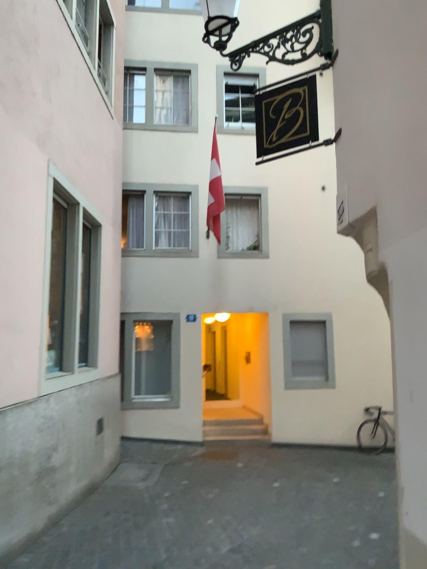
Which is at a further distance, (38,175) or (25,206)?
(38,175)

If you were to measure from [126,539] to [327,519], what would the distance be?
78.9 inches

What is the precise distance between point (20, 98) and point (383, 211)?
3278mm

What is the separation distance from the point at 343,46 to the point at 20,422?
376 centimetres

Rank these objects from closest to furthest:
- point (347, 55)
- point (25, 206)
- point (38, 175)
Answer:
point (347, 55)
point (25, 206)
point (38, 175)

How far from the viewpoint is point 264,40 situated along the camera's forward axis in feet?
12.1

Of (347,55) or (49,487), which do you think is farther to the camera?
(49,487)

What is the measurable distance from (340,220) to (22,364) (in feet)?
9.36

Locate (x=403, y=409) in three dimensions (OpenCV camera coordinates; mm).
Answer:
(840, 550, 2124)

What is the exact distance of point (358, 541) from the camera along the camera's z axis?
430 centimetres

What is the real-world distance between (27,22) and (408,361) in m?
4.24

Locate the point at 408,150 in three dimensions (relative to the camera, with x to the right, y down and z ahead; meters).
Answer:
(0.84, -0.58, 2.07)

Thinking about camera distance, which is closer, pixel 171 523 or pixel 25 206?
pixel 25 206

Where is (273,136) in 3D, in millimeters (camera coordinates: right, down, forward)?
(437, -1085, 3499)

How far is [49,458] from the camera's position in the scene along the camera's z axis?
4.60 metres

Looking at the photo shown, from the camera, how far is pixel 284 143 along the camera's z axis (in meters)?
3.43

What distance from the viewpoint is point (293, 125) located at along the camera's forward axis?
341cm

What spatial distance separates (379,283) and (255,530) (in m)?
3.05

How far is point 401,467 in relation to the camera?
2.13 metres

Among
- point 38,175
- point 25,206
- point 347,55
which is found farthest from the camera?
point 38,175

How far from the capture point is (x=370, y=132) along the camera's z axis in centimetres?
251

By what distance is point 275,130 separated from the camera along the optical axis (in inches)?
138

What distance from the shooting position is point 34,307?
419 centimetres
